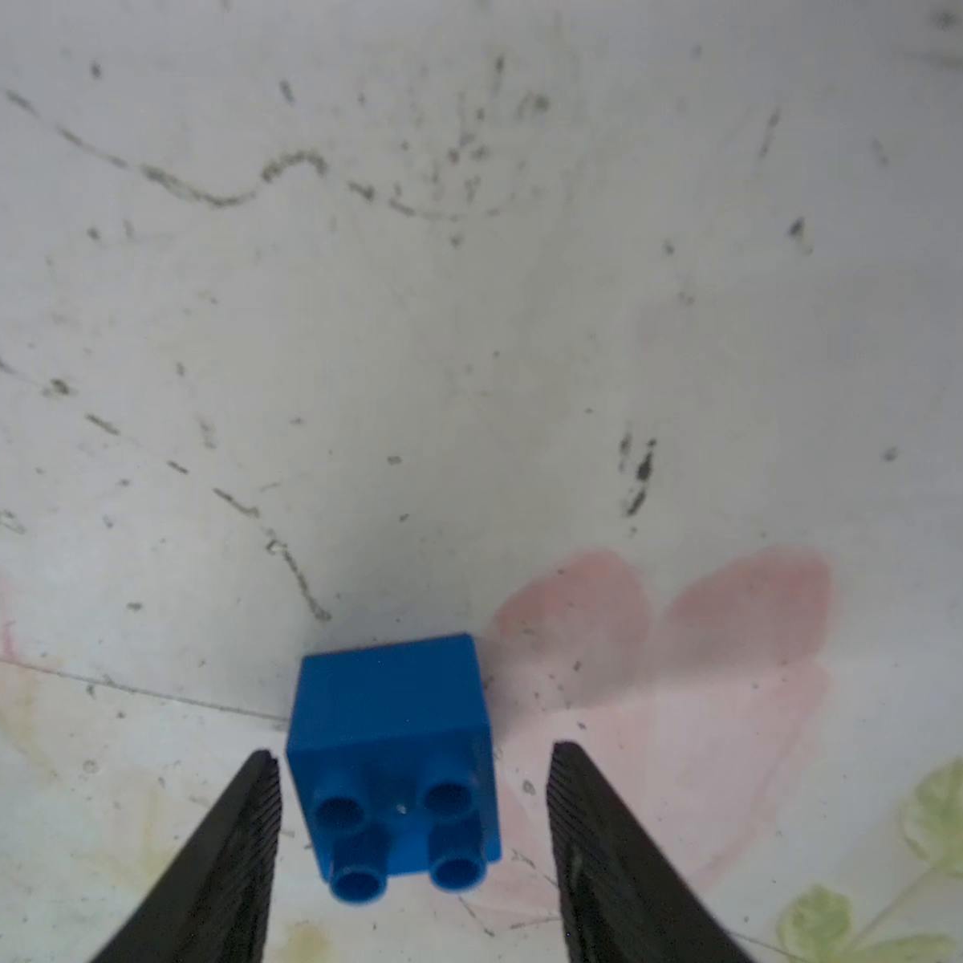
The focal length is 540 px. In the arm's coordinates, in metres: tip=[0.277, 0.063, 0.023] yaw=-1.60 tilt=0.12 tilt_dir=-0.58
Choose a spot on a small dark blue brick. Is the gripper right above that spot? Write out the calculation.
Small dark blue brick: at (392, 774)
Spot straight below the gripper: (412, 778)
Gap right in the picture ≈ -0.003 m
Gap up in the picture ≈ 0.008 m
Picture right, in the arm's axes = (cos(yaw), sin(yaw)) = (cos(-1.60), sin(-1.60)) = (-0.029, -1.000)
Picture up, in the arm's axes = (-sin(yaw), cos(yaw)) = (1.000, -0.029)
Move = gap right · picture right + gap up · picture up = -0.003 · (-0.029, -1.000) + 0.008 · (1.000, -0.029) = (0.008, 0.003) m
New position = tip + move = (0.277, 0.063) + (0.008, 0.003) = (0.285, 0.066) m
Distance to move = √(0.008² + 0.003²) = 0.009 m
Lined up (within 0.02 m)? 0.009 < 0.02, so yes
